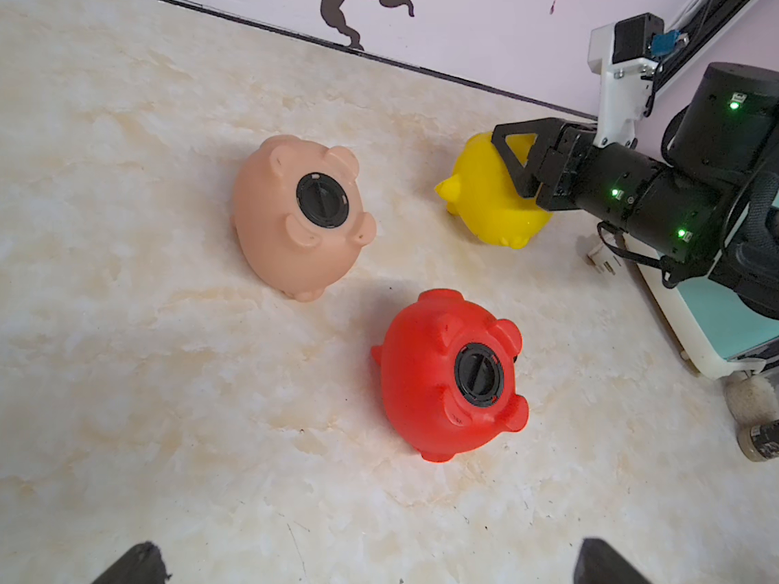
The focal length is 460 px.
Taking the red piggy bank seen at (449, 353) as the starting point, is the peach-pink piggy bank seen at (307, 227) up or down in the frame? Up
is the robot hand on the right or left of the red piggy bank seen at (449, 353) in this shot? Left
So if the red piggy bank seen at (449, 353) were to go to where the yellow piggy bank seen at (504, 218) is, what's that move in the camera's left/right, up/down and forward/back? 0.081 m to the right; 0.113 m up; 0.141 m forward
The peach-pink piggy bank seen at (307, 227) must be brought in line with the gripper. Does it move left or right in the image? Right
